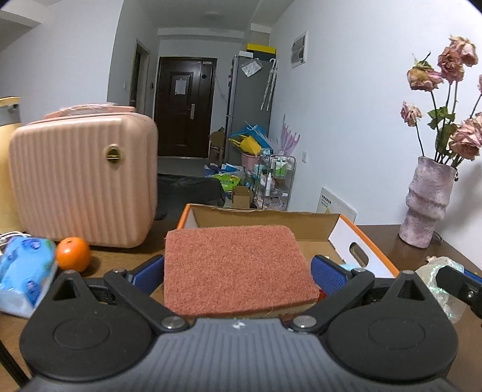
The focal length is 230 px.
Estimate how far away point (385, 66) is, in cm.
77.9
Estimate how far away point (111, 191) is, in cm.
31.1
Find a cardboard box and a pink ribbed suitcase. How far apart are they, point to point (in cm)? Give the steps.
Cardboard box: at (241, 194), depth ~ 222.2 cm
Pink ribbed suitcase: at (84, 175), depth ~ 29.2 cm
Difference across the image ~ 26.4 cm
Depth difference = 222.2 - 29.2 = 193.0 cm
Straight-line distance = sqrt(difference across the image**2 + depth difference**2) = sqrt(26.4**2 + 193.0**2) = 194.8 cm
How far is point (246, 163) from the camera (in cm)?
264.7
